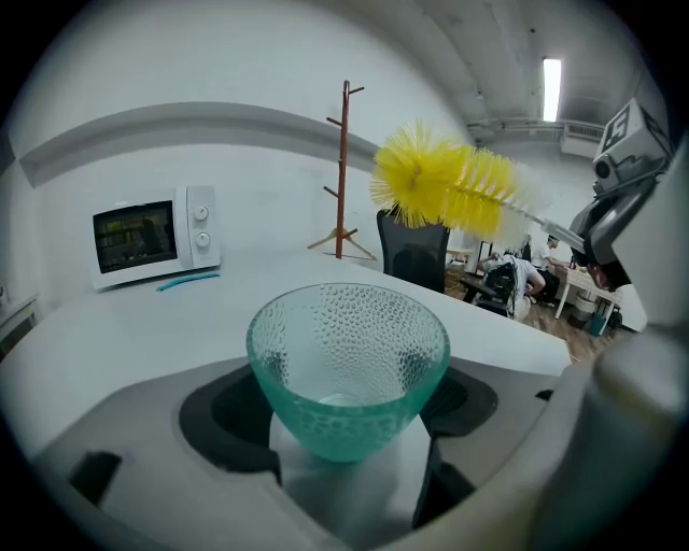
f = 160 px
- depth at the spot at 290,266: 503 mm
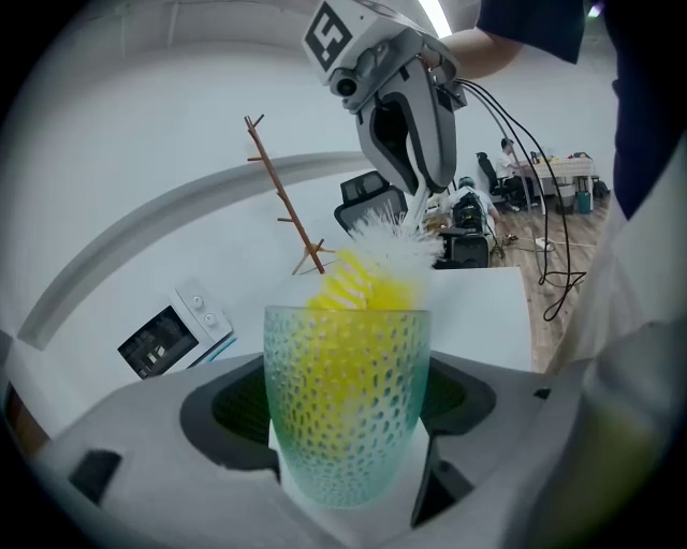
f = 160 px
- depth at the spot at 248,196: 900 mm
